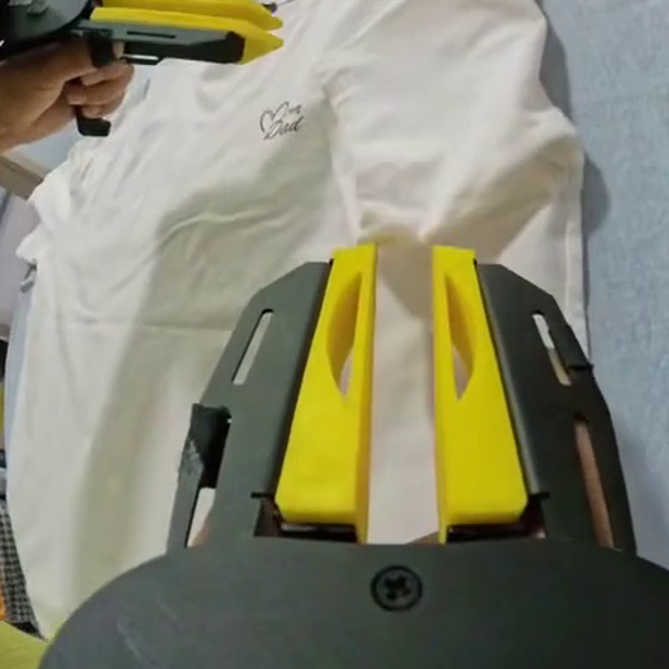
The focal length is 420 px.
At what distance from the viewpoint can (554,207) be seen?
0.198m

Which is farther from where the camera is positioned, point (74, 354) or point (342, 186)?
point (74, 354)

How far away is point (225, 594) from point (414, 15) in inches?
15.61

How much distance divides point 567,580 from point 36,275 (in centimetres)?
76.0

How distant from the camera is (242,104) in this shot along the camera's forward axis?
399mm

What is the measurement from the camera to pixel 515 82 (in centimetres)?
21.7

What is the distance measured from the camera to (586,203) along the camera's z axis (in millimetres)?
198

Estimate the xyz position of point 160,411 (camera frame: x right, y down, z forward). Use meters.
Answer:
(-0.146, 0.066, 0.342)

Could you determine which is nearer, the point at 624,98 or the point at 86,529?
the point at 624,98

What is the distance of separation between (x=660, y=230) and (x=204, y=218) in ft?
1.172

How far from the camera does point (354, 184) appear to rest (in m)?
0.281

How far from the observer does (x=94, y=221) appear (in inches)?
20.52

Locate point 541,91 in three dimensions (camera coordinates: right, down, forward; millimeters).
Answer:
(125, -149, 210)

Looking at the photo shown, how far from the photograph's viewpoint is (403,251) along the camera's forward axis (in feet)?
0.798

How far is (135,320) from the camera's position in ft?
1.298

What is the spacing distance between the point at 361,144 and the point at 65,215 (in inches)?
21.95

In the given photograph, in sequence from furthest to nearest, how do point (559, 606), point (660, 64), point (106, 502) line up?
point (106, 502) → point (660, 64) → point (559, 606)

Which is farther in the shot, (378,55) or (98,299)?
(98,299)

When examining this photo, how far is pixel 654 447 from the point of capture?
6.17 inches

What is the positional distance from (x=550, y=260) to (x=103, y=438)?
41.3 cm

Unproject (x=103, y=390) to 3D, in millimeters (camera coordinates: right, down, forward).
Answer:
(-235, 61, 402)

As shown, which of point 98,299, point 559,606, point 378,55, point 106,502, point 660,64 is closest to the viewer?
point 559,606

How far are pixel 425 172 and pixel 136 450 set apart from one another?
32.5 cm
